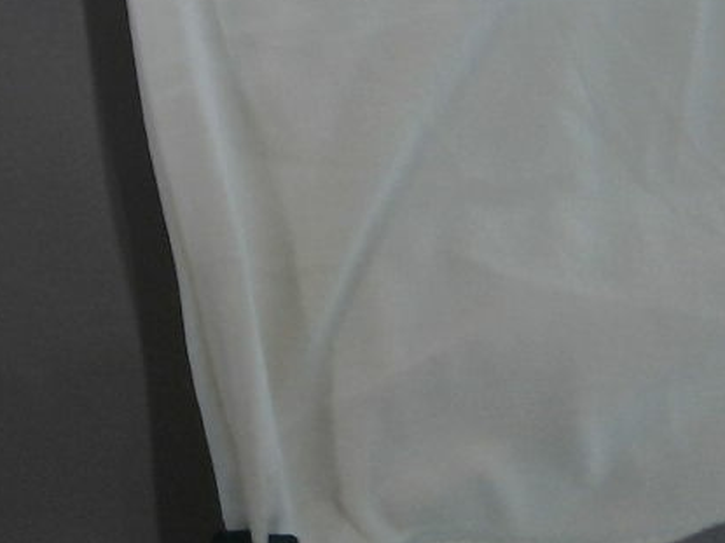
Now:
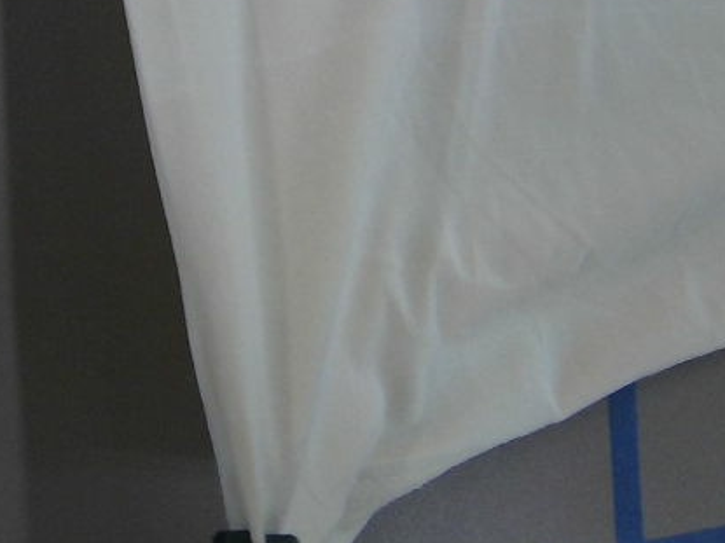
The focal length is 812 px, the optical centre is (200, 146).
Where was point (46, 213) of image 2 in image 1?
[141, 250]
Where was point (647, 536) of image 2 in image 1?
out of view
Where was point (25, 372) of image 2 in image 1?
[120, 457]
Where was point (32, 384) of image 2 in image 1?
[129, 473]
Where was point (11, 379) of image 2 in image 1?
[102, 467]
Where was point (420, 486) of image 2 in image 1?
out of view
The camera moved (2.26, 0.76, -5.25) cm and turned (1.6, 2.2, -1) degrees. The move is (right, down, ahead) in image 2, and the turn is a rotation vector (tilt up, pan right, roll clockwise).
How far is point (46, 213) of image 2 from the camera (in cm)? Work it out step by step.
Match in image 1: (141, 250)
Lens distortion: small
Without the rotation = (141, 250) rotated by (-1.6, -2.2, 1) degrees = (107, 272)
Shift in x = 107 − 46 = 61 px
Pixels from centre = 107 − 200 = -93 px
Depth = (focal length × move right − pixels from centre × move ahead) ÷ shift = (812 × 2.26 − (-93) × (-5.25)) ÷ 61 = (1835.12 − 488.25) ÷ 61 = 1346.87 ÷ 61 = 22.1 cm
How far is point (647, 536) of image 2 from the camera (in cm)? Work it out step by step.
Match in image 1: out of view, so can't triangulate
Depth ≈ 25.3 cm
